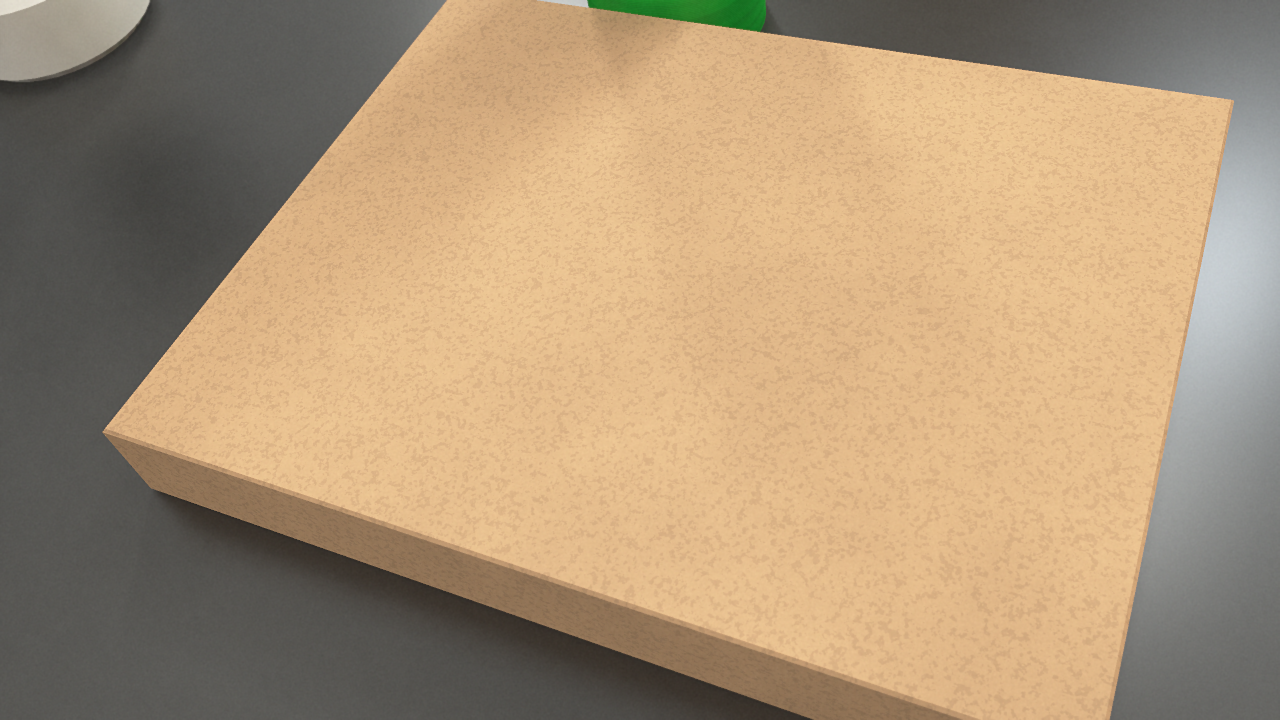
[request] Compute the depth of pixel [345, 172] in camera coordinates. Reply in plain English.
[reply] Pixel [345, 172] is at a depth of 34.3 centimetres.
[request] how far away is pixel [449, 301] from the camera in this shot
Reply in plain English.
[reply] Seen from the camera, pixel [449, 301] lies at a depth of 30.6 centimetres.
[request] Distance of pixel [998, 51] from the lens? Reply in plain English.
[reply] The range from the camera to pixel [998, 51] is 37.8 centimetres.
[request] Compare the depth of pixel [397, 277] and pixel [1157, 8]. Which is farther? Reply in plain English.
[reply] In terms of distance to the camera, between pixel [397, 277] and pixel [1157, 8] the larger belongs to pixel [1157, 8].
[request] I wonder if pixel [1059, 572] is further away from the camera than pixel [1069, 158]. (Y/N)
[reply] N
[request] What is the Euclidean distance between pixel [1069, 158] and pixel [1059, 572]? Reply in plain English.
[reply] Measured point to point, pixel [1069, 158] and pixel [1059, 572] are 12.0 centimetres apart.
[request] what's the real distance pixel [449, 301] to pixel [1157, 8]
Reply in plain English.
[reply] Straight-line distance, pixel [449, 301] to pixel [1157, 8]: 24.6 centimetres.
[request] need distance pixel [397, 277] to pixel [998, 51]
Reply in plain English.
[reply] A straight line from pixel [397, 277] to pixel [998, 51] would be 20.4 centimetres long.
